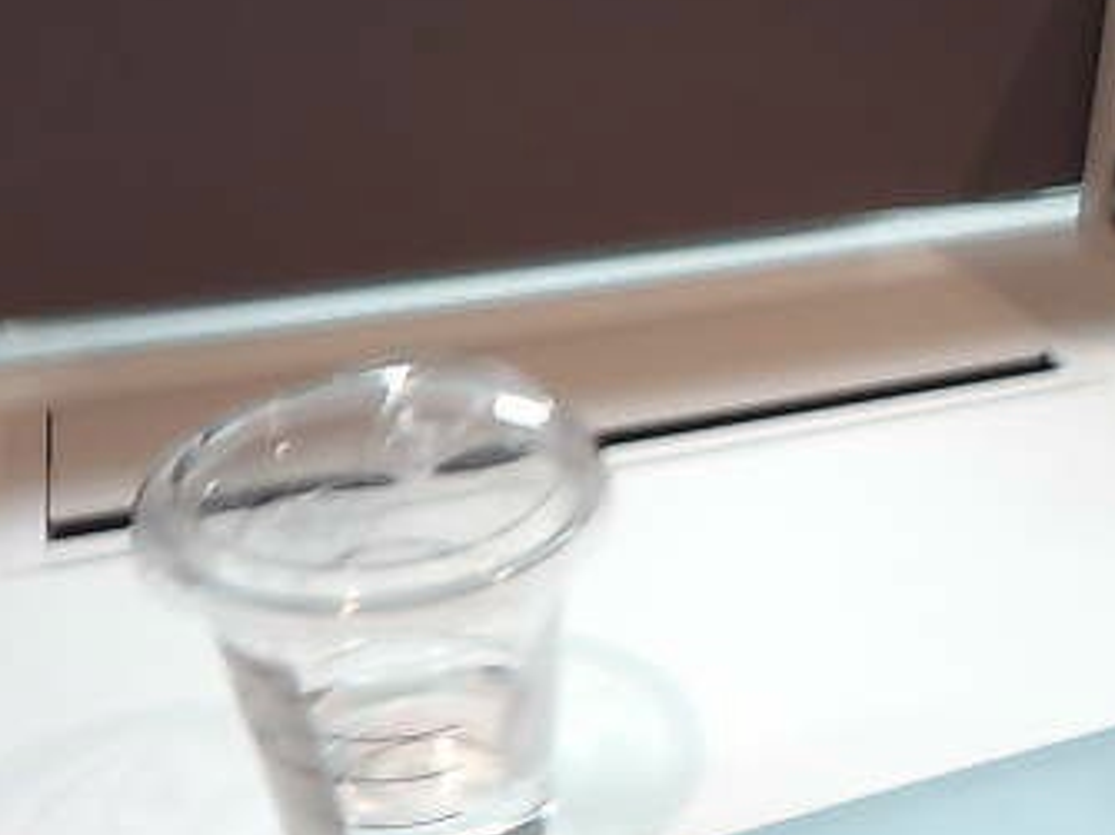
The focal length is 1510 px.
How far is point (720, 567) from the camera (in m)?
0.476
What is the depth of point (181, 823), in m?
0.374
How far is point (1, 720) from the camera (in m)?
0.408
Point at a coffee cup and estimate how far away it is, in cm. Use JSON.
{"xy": [377, 630], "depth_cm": 28.8}
